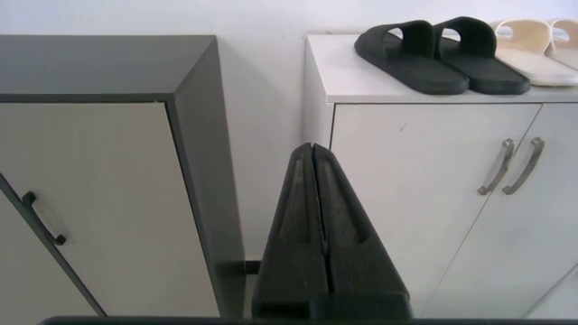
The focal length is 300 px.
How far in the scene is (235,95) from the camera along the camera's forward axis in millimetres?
601

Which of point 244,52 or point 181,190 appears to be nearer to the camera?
point 181,190

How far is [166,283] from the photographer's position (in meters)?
0.53

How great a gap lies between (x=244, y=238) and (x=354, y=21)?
2.082 ft

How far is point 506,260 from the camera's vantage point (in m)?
0.51

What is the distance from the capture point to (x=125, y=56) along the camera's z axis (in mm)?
417

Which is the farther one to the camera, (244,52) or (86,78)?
(244,52)

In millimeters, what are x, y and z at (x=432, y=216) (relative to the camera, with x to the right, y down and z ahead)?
(217, 75, 434)

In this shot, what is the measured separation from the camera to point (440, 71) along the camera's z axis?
0.34 m

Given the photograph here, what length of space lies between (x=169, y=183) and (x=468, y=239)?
46.3 centimetres

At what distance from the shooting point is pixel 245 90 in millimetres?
596

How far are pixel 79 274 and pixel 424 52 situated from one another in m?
0.66

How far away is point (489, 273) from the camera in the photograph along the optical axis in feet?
1.76

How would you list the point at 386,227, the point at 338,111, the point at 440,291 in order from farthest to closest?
the point at 440,291, the point at 386,227, the point at 338,111

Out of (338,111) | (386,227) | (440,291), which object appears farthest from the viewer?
(440,291)

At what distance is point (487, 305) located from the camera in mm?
616

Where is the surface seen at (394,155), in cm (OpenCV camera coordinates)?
(13.4, -1.2, 36.2)

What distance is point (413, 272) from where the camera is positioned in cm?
52.7

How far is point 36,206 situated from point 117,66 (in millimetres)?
230

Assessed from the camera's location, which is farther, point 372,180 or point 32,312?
point 32,312

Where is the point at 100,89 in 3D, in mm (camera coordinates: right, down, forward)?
(-197, -81, 316)

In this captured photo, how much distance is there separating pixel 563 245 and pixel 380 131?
42.9 centimetres

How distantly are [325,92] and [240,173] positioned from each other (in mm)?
442
